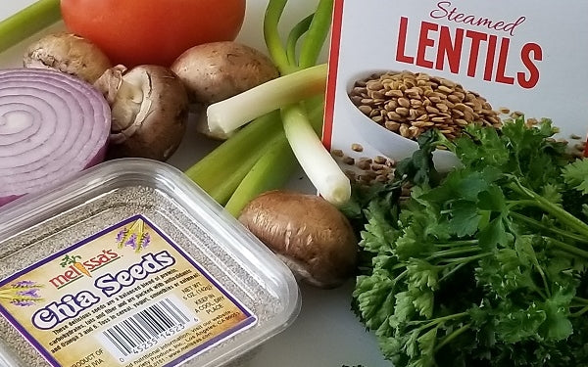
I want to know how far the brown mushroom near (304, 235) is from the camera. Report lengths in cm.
I'd say 52.6 cm.

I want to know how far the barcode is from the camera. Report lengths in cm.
I'd say 49.2 cm.

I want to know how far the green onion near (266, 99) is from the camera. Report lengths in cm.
I'd say 58.4 cm.

